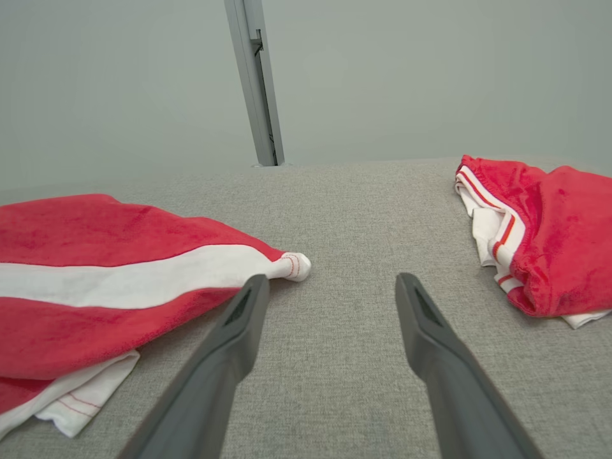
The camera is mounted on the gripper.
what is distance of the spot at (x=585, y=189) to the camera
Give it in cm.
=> 24.2
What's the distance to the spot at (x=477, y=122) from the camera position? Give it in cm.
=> 65.8
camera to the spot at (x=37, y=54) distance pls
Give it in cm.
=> 64.5
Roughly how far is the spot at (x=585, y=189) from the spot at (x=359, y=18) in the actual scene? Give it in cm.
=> 50.0
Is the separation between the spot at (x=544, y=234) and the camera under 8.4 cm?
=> no
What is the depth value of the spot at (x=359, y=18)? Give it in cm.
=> 57.0
